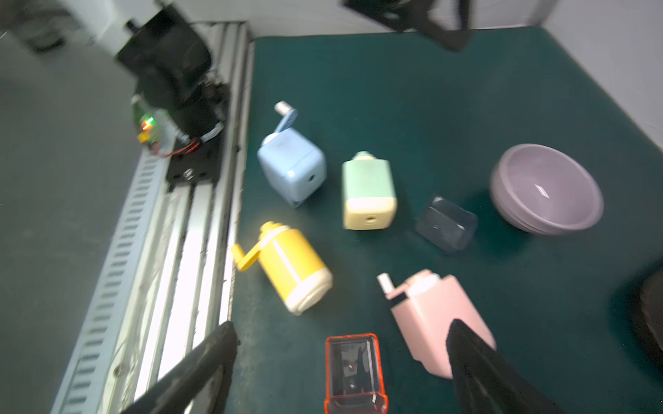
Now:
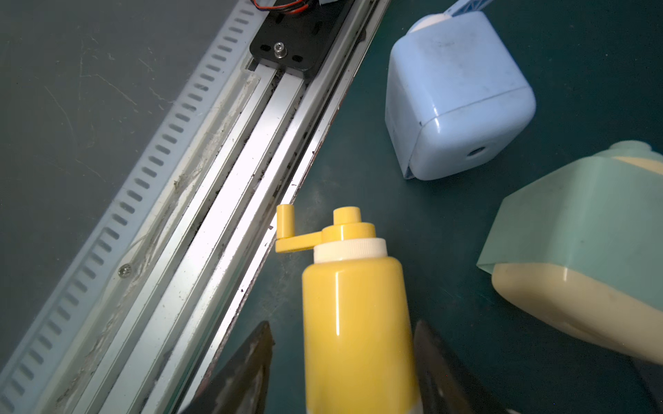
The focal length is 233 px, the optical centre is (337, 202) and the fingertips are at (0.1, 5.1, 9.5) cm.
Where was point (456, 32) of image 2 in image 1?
[283, 138]
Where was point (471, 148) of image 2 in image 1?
[308, 176]
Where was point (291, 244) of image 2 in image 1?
[245, 260]
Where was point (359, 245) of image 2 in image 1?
[278, 229]
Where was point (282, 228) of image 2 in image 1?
[236, 255]
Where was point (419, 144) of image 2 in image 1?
[287, 185]
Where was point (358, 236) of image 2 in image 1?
[276, 227]
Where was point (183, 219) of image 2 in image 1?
[156, 309]
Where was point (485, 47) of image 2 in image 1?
[295, 139]
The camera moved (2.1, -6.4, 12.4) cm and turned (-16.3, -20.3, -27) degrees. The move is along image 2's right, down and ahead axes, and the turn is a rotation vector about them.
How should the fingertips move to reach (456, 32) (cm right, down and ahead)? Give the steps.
Match in image 1: (283, 138)
Lens distortion: small, but non-square pixels can throw off triangulation
Depth ~ 12.1 cm
Right of the camera ~ 6.2 cm
Down from the camera ~ -8.2 cm
Offset = (right, down, depth) - fingertips = (6.2, -8.2, 12.1) - (0.1, 5.1, 9.5) = (6.1, -13.3, 2.6) cm
Would the fingertips close on that exact spot? no
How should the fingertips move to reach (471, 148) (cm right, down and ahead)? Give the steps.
Match in image 1: (308, 176)
Lens distortion: small
Without the rotation = (308, 176) rotated by (16.3, 20.3, 27) degrees = (424, 113)
Shift in x = 424 - 471 = -47 px
Pixels from centre = 424 - 337 = 87 px
Depth = (focal length * move right - pixels from centre * move ahead) / shift = (233 * 2.1 - 87 * 12.4) / (-47) = (489.3 - 1078.8) / (-47) = -589.5 / (-47) = 12.5 cm
Right of the camera ~ 7.2 cm
Down from the camera ~ -2.7 cm
Offset = (right, down, depth) - fingertips = (7.2, -2.7, 12.5) - (0.1, 5.1, 9.5) = (7.1, -7.8, 3.0) cm
Would the fingertips close on that exact spot? no
